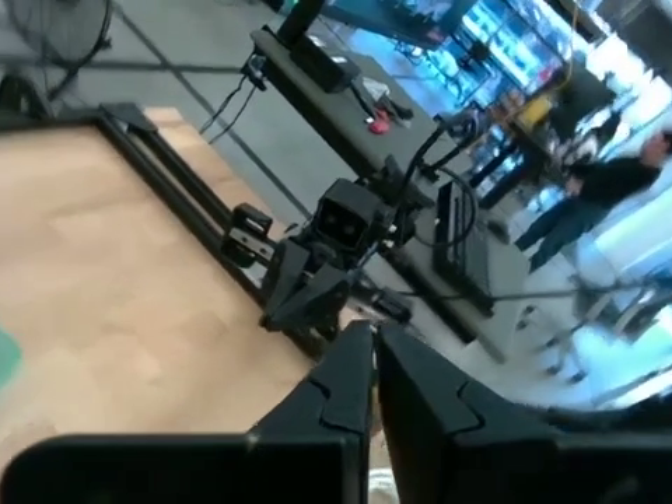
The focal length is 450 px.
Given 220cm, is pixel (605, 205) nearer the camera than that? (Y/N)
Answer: N.
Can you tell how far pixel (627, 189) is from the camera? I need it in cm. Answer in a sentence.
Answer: The range from the camera to pixel (627, 189) is 381.9cm.
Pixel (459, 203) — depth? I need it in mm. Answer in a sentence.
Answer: From the lens, pixel (459, 203) is about 1184mm away.
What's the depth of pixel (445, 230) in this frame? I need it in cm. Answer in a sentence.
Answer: The distance between the lens and pixel (445, 230) is 101.4cm.
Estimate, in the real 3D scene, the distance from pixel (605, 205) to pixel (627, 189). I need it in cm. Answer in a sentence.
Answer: A straight line from pixel (605, 205) to pixel (627, 189) would be 20.8cm long.
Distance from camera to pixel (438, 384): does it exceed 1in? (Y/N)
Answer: Y.
